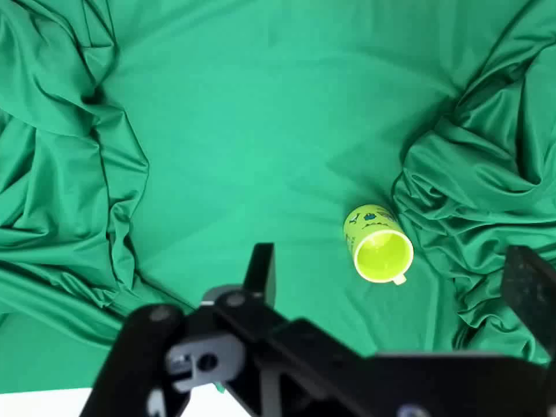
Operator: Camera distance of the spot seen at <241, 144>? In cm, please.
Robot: 61.8 centimetres
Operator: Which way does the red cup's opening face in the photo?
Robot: The cup is yellow-green rather than red, and its opening faces toward the bottom of the photo.
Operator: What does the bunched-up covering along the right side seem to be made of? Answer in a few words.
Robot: Smooth, thin fabric
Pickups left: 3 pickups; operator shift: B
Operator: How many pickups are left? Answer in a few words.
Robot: 3 pickups
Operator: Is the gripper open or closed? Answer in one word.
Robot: Open
